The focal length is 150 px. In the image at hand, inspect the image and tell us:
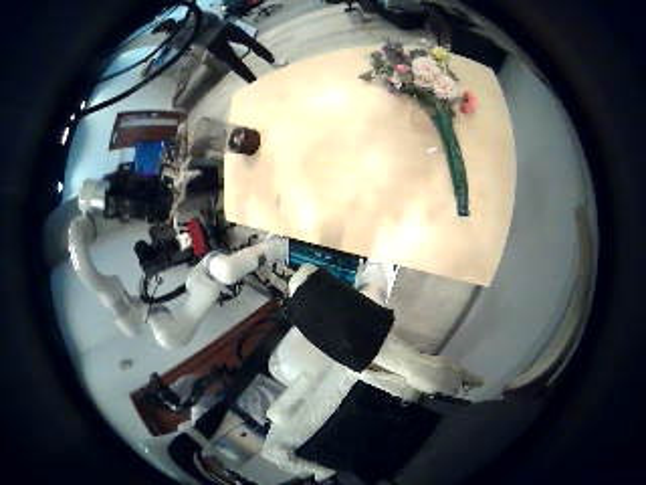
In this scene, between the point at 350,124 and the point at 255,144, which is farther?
the point at 255,144

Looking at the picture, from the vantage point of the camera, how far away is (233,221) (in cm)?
77.1

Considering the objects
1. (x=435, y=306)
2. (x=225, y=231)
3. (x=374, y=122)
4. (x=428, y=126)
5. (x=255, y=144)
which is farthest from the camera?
(x=225, y=231)

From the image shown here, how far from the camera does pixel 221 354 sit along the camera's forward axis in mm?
1084

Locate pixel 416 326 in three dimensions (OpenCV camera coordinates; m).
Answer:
(0.874, 0.771, 1.070)

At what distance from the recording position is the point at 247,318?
152.9 centimetres

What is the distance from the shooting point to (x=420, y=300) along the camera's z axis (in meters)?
1.015

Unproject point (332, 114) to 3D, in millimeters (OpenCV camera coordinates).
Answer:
(47, -398, 400)

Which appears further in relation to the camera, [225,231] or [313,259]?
[225,231]

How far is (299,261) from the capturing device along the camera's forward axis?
2.216 ft

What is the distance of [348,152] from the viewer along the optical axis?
16.34 inches

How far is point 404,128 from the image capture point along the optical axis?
0.321 m

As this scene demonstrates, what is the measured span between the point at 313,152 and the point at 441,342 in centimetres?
177.2

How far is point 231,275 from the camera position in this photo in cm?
44.3

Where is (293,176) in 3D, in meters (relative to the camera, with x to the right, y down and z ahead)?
(-0.086, -0.224, 0.525)

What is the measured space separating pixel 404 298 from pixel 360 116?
1247mm

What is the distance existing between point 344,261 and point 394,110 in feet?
1.720

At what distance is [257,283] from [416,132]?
2.258 m

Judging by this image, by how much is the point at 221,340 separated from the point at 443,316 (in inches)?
81.35

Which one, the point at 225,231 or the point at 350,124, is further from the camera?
the point at 225,231

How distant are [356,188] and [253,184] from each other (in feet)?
1.508

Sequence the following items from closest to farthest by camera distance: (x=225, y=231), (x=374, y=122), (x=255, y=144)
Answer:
(x=374, y=122), (x=255, y=144), (x=225, y=231)

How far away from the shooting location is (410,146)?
32.9 cm
